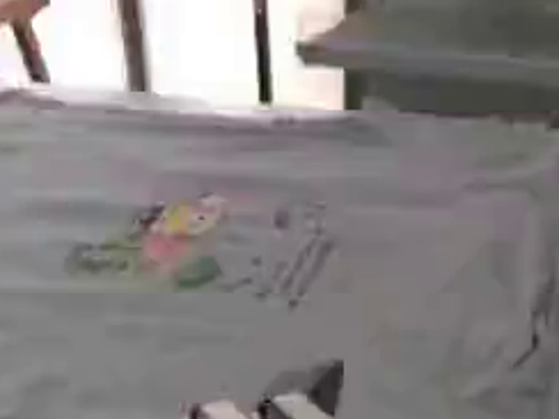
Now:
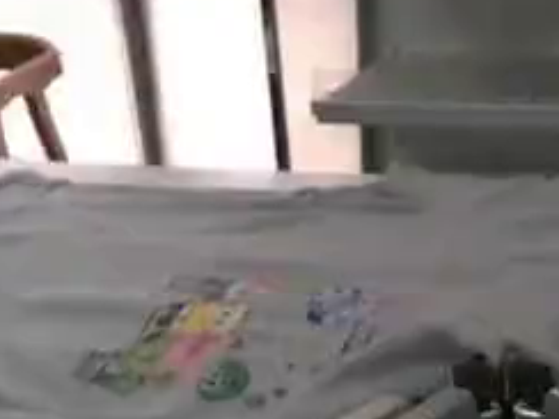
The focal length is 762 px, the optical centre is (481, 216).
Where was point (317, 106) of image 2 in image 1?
[302, 48]
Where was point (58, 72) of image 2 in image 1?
[45, 2]
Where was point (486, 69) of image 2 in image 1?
[468, 22]
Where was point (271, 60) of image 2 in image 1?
[258, 1]
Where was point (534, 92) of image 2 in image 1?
[512, 46]
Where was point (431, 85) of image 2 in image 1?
[413, 34]
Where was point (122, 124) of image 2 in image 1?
[110, 50]
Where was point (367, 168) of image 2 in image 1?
[349, 106]
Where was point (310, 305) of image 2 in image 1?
[278, 215]
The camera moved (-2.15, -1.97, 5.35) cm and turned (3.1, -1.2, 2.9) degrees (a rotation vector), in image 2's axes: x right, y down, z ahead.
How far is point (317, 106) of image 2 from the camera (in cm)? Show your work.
Same point in image 1: (302, 48)
Lens distortion: small
Without the rotation = (302, 48) rotated by (-3.1, 1.2, -2.9) degrees = (313, 100)
Disparity in y = 100 − 106 = -6 px, too small to triangulate
Depth by eye ≈ 126.4 cm
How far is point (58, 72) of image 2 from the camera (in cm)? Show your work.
Same point in image 1: (45, 2)
Lens distortion: small
Without the rotation = (45, 2) rotated by (-3.1, 1.2, -2.9) degrees = (62, 69)
Disparity in x = 62 − 58 = 4 px, too small to triangulate
Depth by eye ≈ 171.2 cm
